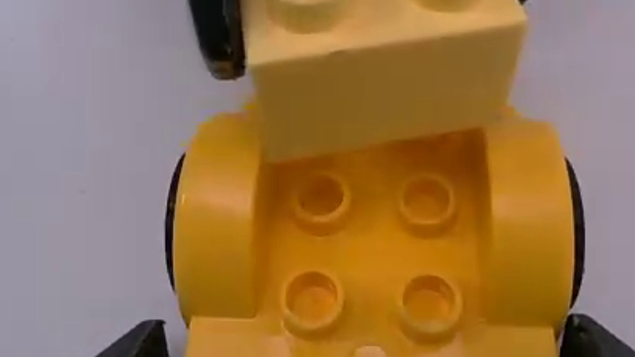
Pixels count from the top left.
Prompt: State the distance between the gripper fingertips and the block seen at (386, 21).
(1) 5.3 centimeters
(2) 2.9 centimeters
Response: (1)

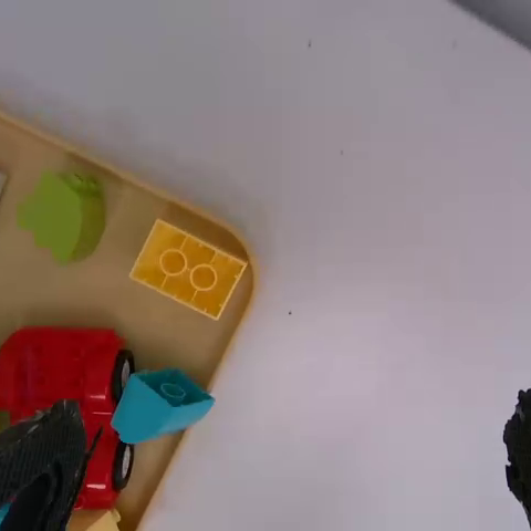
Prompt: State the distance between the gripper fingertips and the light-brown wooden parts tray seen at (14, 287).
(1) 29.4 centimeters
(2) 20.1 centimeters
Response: (2)

